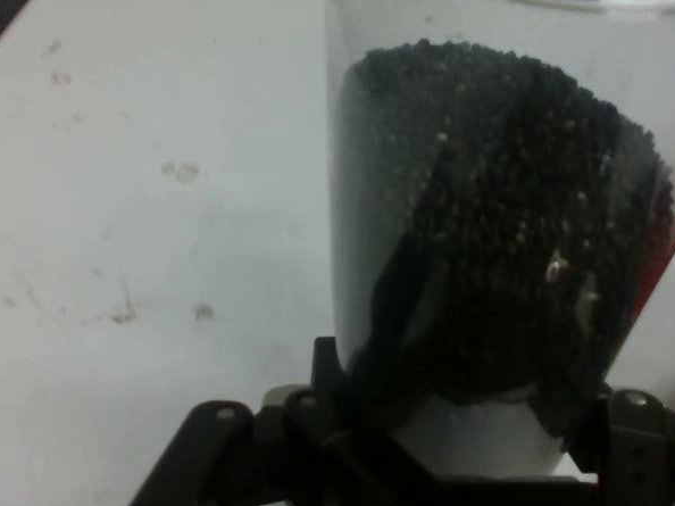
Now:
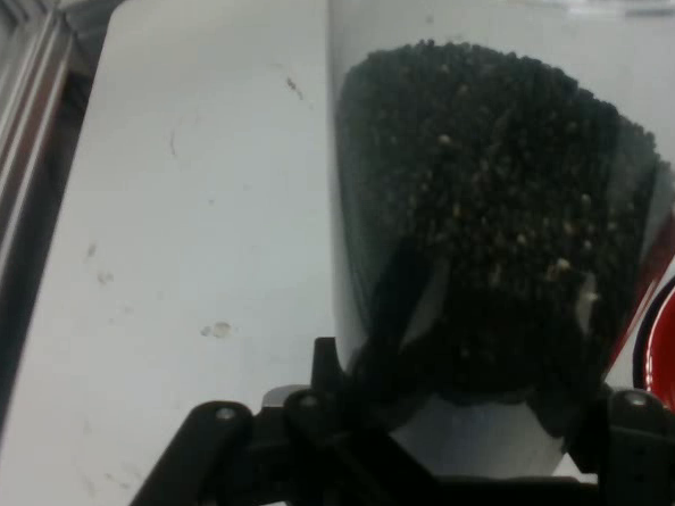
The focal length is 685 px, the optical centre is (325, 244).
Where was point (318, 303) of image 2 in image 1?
[314, 181]
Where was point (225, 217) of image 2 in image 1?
[229, 64]
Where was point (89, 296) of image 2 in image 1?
[37, 92]
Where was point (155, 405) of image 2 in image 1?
[79, 227]
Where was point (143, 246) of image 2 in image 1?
[121, 63]
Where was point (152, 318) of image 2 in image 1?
[107, 138]
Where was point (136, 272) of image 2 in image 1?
[104, 86]
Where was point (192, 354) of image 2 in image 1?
[144, 188]
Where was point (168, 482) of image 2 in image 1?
on the gripper
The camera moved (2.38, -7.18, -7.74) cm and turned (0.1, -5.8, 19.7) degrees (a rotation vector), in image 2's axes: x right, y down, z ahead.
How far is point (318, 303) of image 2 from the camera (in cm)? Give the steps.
Match in image 1: (314, 181)
Lens distortion: small
Without the rotation = (314, 181) rotated by (-0.1, 5.8, -19.7) degrees = (362, 178)
Disparity in y = 178 - 303 = -125 px
Pixels from centre = 178 - 244 = -66 px
Depth = (focal length * move down - pixels from centre * move ahead) / disparity = (685 * (-7.18) - (-66) * (-7.74)) / (-125) = (-4918.3 - 510.84) / (-125) = -5429.14 / (-125) = 43.4 cm
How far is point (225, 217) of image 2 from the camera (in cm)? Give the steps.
Match in image 1: (229, 64)
Lens distortion: small
Without the rotation = (229, 64) rotated by (-0.1, 5.8, -19.7) degrees = (244, 98)
Disparity in y = 98 - 217 = -119 px
Pixels from centre = 98 - 244 = -146 px
Depth = (focal length * move down - pixels from centre * move ahead) / disparity = (685 * (-7.18) - (-146) * (-7.74)) / (-119) = (-4918.3 - 1130.04) / (-119) = -6048.34 / (-119) = 50.8 cm
